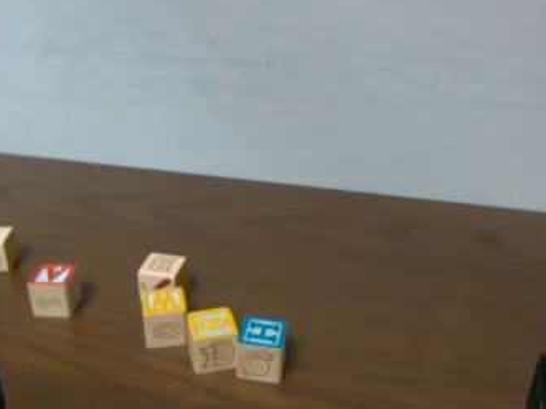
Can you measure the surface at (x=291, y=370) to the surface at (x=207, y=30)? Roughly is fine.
0.38 metres
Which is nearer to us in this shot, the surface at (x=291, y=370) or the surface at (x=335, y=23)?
the surface at (x=291, y=370)
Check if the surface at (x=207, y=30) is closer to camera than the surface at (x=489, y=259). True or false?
false
